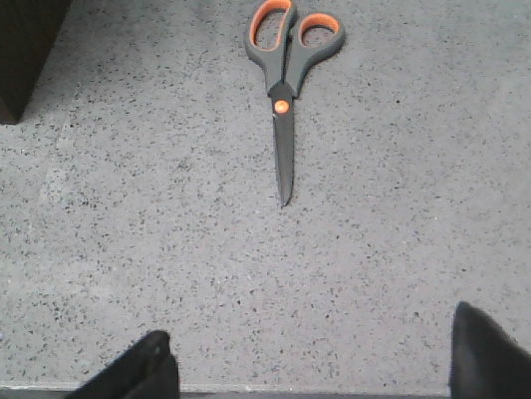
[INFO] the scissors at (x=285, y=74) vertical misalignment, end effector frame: up: 5 cm
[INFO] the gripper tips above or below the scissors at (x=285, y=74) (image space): below
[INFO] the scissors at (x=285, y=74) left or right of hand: left
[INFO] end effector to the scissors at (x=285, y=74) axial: 29 cm
